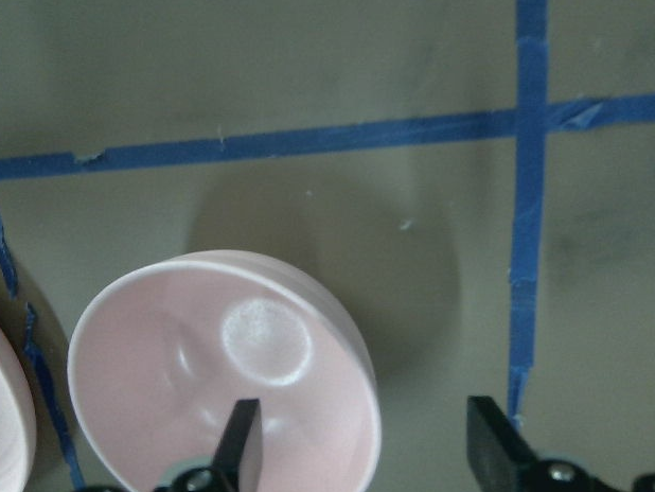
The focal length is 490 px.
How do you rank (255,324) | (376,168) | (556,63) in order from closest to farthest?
(556,63), (376,168), (255,324)

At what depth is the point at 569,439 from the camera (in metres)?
0.213

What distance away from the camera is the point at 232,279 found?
21.3cm

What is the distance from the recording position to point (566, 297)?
0.629 feet

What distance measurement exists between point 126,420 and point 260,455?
0.280 ft

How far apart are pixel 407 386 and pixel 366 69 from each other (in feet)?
0.443

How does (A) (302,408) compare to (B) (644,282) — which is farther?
(A) (302,408)

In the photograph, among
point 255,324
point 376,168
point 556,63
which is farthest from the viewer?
point 255,324

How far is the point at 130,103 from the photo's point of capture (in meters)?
0.199

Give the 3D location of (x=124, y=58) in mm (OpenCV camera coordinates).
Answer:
(-80, -74, 194)

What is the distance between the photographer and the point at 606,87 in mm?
164

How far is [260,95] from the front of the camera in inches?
7.41

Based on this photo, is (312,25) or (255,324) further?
(255,324)

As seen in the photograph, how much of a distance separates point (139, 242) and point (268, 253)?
61mm

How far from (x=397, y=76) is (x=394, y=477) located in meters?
0.184

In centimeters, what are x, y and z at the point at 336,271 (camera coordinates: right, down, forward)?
(0.4, 1.1, 20.7)

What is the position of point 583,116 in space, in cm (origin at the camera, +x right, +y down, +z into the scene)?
(8.8, -4.5, 16.8)

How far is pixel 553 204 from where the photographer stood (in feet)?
0.593

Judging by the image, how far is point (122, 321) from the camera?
0.195 metres

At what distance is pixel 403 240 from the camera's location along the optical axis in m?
0.197

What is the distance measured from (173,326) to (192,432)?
0.050 meters

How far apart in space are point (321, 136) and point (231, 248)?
0.208 feet

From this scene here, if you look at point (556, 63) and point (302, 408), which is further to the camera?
point (302, 408)
